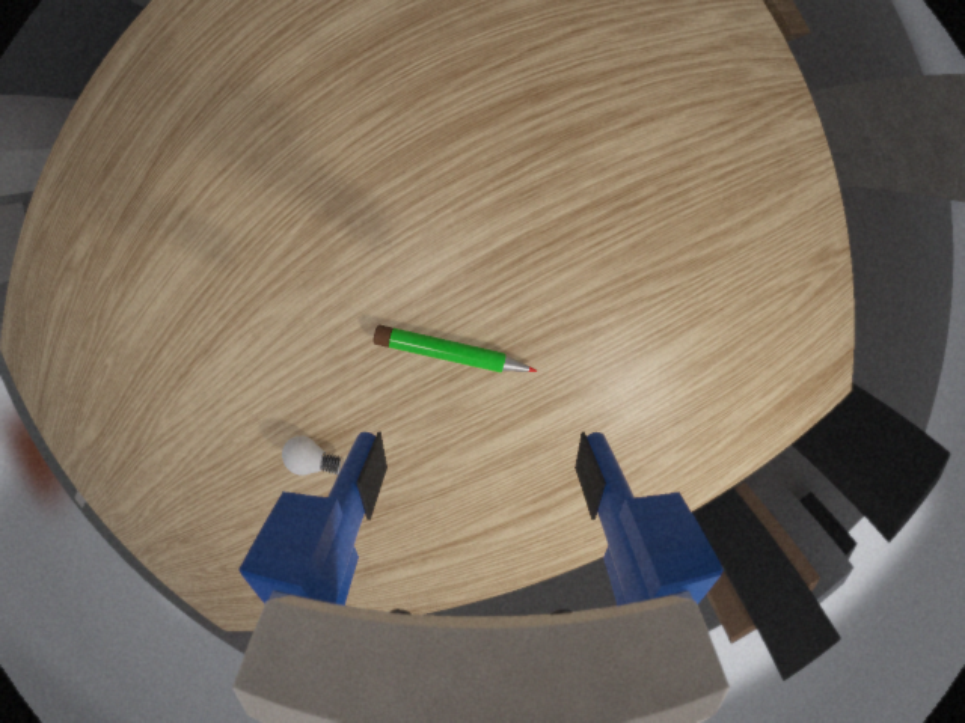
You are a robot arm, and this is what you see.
**Question:** I need to point straight at the bulb at (309, 457). How much left/right, how much up/down?
**Answer:** left by 13.8 cm, down by 7.7 cm

**Question:** I need to point straight at the marker at (447, 350). How much left/right, how much up/down?
**Answer:** left by 2.3 cm, up by 0.8 cm

**Question:** I need to point straight at pixel (643, 321). How much left/right, how much up/down?
**Answer:** right by 12.2 cm, up by 2.4 cm

**Question:** I need to point straight at pixel (637, 216). How much left/right, how much up/down?
**Answer:** right by 10.9 cm, up by 10.2 cm

**Question:** I need to point straight at pixel (208, 250). How much left/right, how much up/down?
**Answer:** left by 21.5 cm, up by 9.1 cm

**Question:** I need the approach-axis distance from the fingertips to the marker at (447, 350).
**Answer:** 10.0 cm

**Question:** How much does the wrist need to advance for the fingertips to be even with pixel (208, 250)?
**Answer:** 10.9 cm

**Question:** camera to the bulb at (309, 457) distance pls
**Answer:** 25.4 cm

